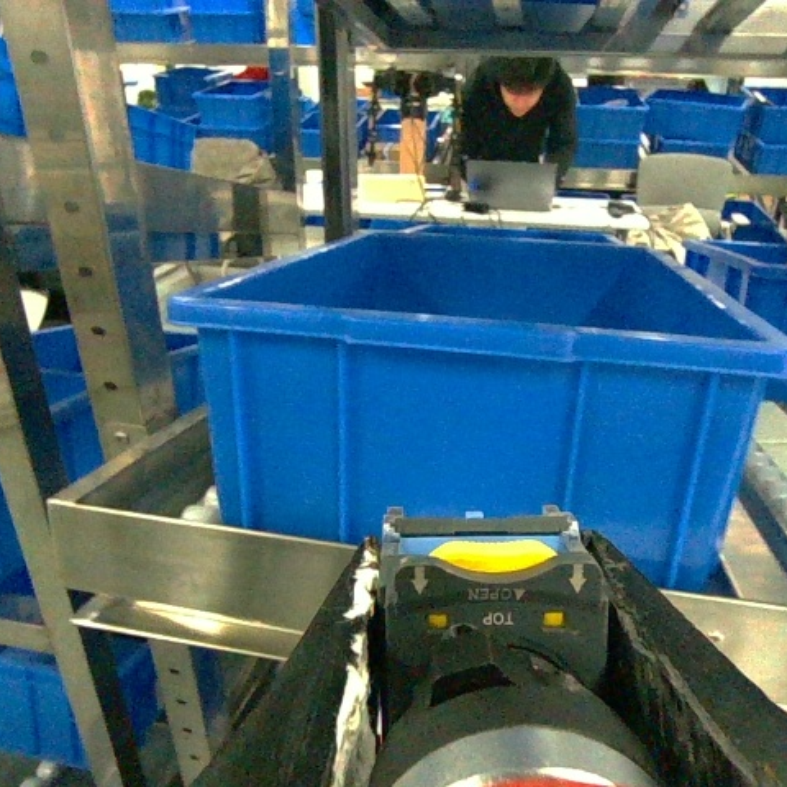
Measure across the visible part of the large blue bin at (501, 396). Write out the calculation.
Physical span ≈ 32.4 cm
Endpoints: (203, 356), (750, 430)
Apparent span = √((750 - 203)² + (430 - 356)²) = 552 px
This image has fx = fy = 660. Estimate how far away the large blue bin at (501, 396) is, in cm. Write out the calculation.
Distance = focal length × physical span / apparent span = 660 × 32.4 / 552 = 38.7 cm
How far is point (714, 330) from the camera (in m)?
0.427
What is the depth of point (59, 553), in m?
0.466
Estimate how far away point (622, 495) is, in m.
0.391
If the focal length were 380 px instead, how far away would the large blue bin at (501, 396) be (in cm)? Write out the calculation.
Distance = focal length × physical span / apparent span = 380 × 32.4 / 552 = 22.3 cm
